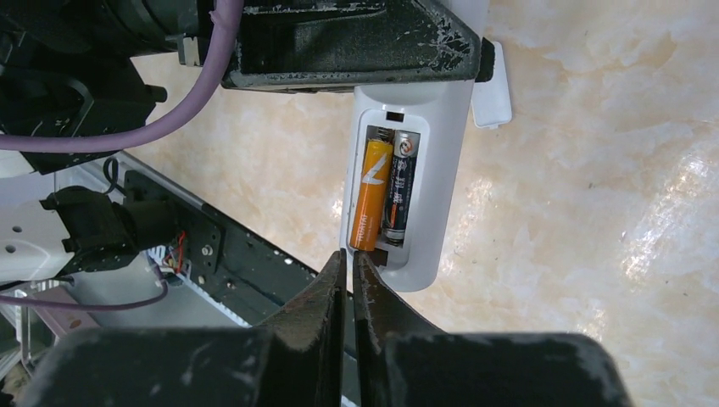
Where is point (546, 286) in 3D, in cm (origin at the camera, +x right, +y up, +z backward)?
(14.7, -6.3, -28.7)

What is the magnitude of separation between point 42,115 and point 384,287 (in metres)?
0.199

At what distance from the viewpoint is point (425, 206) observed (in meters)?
0.139

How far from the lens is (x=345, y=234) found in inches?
6.05

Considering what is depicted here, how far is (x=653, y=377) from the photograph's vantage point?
10.37 inches

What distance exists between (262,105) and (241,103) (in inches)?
1.21

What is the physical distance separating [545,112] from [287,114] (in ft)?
0.779

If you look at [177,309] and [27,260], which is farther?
[177,309]

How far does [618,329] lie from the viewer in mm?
268

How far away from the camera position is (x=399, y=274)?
0.147 m

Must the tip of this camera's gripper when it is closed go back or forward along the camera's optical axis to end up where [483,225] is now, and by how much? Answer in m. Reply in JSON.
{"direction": "forward", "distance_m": 0.152}

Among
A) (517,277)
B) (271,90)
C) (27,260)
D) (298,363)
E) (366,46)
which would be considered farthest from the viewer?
(27,260)

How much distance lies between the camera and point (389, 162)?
138 mm

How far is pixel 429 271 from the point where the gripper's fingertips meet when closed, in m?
0.033

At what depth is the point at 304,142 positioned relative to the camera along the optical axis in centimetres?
37.1

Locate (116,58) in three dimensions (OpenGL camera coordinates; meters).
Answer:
(-0.131, 0.080, -0.195)

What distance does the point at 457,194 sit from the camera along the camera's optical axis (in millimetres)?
306

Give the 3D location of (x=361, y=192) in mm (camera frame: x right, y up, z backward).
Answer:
(1, 5, -141)

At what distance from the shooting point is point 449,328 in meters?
0.334

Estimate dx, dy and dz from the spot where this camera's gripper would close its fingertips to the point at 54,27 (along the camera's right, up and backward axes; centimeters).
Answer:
(-12.5, 9.6, -0.5)

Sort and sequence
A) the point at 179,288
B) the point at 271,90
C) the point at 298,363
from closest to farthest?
the point at 298,363 → the point at 271,90 → the point at 179,288

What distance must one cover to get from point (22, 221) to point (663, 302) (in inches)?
20.92

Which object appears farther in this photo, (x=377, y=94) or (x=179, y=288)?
(x=179, y=288)

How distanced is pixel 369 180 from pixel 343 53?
45mm

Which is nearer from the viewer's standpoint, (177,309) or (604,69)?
(604,69)

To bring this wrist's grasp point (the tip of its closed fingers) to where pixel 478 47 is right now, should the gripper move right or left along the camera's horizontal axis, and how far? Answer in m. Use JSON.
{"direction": "right", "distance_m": 0.040}

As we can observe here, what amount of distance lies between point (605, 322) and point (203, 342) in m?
0.319
